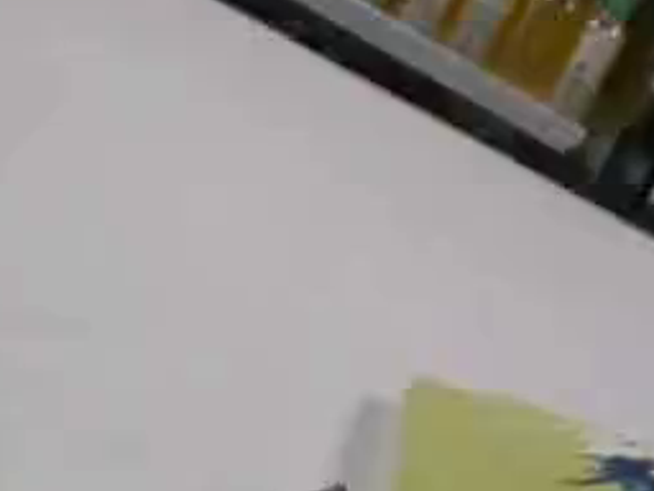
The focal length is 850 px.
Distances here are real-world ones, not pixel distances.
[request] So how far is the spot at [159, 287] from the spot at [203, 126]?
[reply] 5.4 in
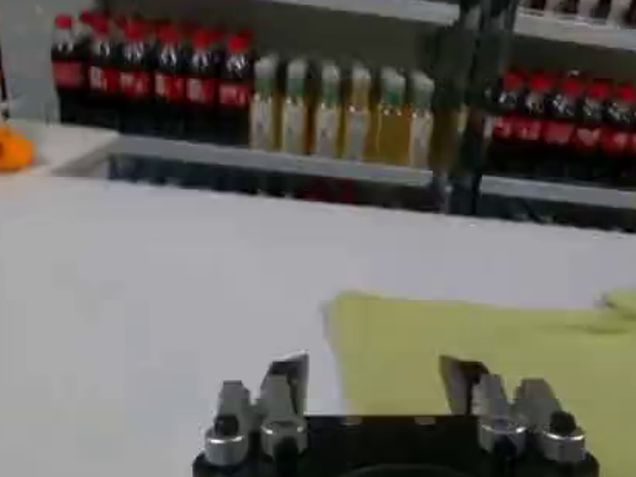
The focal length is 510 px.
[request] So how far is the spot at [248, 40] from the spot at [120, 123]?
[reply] 13.4 in
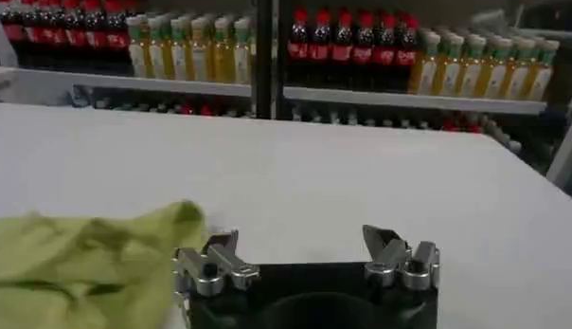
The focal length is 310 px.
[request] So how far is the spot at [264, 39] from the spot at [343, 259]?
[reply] 31.0 in
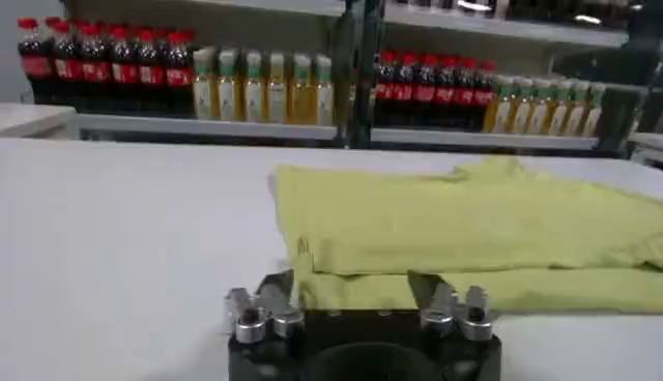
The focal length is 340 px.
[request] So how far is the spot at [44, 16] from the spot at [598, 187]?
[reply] 63.1 in
